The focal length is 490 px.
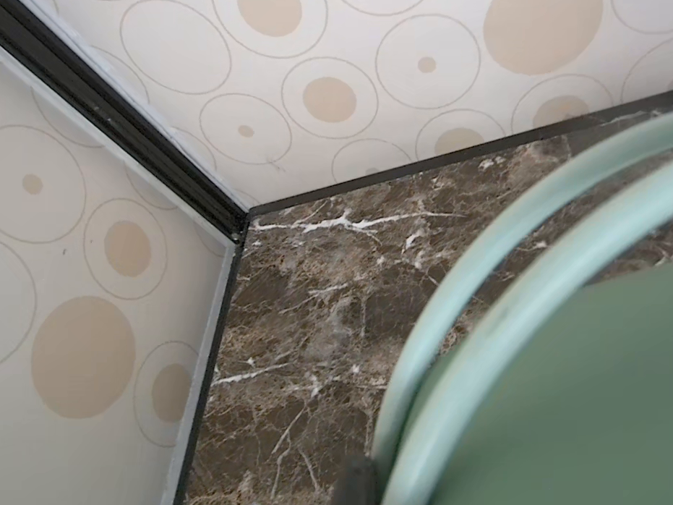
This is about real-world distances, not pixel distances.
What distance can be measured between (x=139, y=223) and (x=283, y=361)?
0.746 feet

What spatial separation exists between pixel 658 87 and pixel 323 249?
37.9 centimetres

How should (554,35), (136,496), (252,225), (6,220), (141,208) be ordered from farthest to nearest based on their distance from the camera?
(252,225) > (141,208) > (136,496) > (6,220) > (554,35)

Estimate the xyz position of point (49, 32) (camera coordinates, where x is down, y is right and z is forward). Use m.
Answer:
(-0.195, -0.267, 0.471)

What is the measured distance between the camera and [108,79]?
0.522 metres

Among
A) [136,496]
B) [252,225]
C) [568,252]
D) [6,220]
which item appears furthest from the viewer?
[252,225]

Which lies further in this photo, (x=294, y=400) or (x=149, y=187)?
(x=149, y=187)

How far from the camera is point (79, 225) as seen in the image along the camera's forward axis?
51.3 cm

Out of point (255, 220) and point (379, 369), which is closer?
point (379, 369)

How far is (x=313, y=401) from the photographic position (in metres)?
0.463

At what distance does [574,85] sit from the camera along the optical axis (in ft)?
1.493

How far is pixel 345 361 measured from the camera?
0.465m

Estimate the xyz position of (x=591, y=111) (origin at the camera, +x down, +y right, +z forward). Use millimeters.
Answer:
(-139, 269, 475)

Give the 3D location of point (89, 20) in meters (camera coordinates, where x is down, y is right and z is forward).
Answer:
(-0.206, -0.230, 0.468)

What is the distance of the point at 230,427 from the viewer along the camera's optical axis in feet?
1.635

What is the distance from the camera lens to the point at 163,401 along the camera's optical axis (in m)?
0.568

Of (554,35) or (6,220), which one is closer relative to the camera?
(554,35)

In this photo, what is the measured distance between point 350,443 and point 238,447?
11.7cm

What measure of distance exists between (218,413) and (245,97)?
30.4cm

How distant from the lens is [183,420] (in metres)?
0.586

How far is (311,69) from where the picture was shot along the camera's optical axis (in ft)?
1.587

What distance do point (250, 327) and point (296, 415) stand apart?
0.117 m

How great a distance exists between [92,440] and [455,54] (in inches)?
18.94
